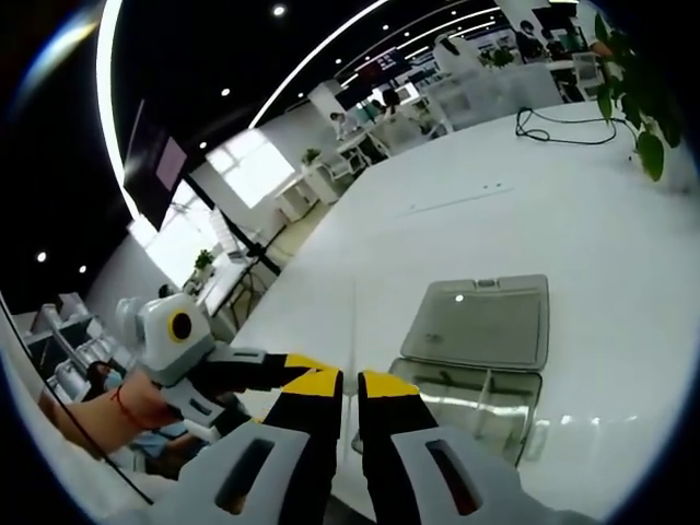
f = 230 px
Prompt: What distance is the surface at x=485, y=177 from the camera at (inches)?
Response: approx. 18 inches

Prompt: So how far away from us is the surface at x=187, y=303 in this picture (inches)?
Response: approx. 6 inches

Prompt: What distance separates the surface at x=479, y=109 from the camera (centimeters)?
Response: approx. 74 centimeters

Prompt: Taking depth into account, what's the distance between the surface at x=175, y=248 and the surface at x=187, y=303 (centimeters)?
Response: approx. 488 centimeters

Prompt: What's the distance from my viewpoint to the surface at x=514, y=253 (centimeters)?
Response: approx. 28 centimeters

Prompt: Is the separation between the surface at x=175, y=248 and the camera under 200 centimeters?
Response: nope

